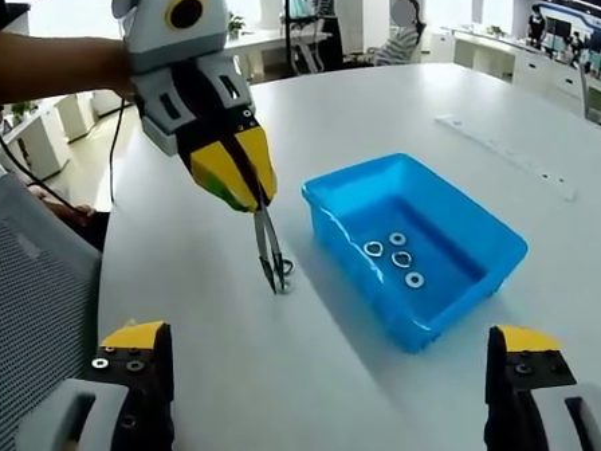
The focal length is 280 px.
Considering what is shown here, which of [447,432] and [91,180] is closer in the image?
[447,432]

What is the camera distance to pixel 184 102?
6.39 inches

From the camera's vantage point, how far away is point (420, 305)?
0.664 ft

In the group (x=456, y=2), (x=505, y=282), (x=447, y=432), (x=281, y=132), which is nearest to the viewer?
(x=447, y=432)

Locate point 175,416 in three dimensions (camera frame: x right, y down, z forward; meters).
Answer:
(-0.093, 0.137, 0.154)

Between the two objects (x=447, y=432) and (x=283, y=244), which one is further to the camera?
(x=283, y=244)

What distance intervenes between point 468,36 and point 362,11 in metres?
1.93

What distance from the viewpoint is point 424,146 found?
1.282 feet

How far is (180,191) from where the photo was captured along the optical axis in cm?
36.0

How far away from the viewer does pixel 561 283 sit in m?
0.18

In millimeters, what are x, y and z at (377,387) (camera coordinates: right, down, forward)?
(48, 110, 163)

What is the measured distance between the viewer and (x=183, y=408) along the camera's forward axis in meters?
0.16

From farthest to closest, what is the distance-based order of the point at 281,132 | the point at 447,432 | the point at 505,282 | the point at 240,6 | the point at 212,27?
the point at 240,6 → the point at 281,132 → the point at 505,282 → the point at 212,27 → the point at 447,432

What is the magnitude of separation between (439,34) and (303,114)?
10.219 feet

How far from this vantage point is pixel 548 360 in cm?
5.9

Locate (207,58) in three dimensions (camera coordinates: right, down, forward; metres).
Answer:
(-0.074, -0.122, 0.178)

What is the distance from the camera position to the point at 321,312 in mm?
214

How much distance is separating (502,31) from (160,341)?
5.86 meters

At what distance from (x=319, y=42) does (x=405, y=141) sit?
2.25 meters

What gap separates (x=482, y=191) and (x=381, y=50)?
2.01m

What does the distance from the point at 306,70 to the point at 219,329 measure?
8.031 ft

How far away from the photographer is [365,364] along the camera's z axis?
178 mm

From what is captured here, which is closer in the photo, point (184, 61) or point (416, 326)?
point (416, 326)
